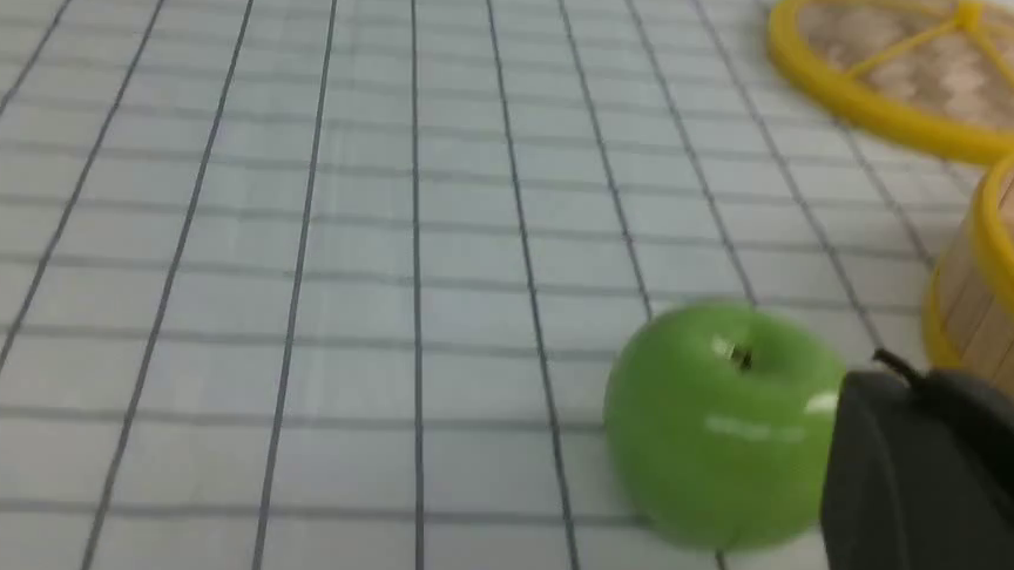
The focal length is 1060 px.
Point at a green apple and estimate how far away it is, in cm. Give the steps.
Pixel: (718, 423)
Endpoints: (696, 547), (740, 301)
Apparent size = √((740 - 696)² + (547 - 301)²) = 250 px
Real size ≈ 7.7 cm
Distance from the camera = focal length · real size / apparent size = 1060 · 7.7 / 250 = 32.6 cm
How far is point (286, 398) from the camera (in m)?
0.366
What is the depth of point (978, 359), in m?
0.405
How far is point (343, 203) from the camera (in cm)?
46.8
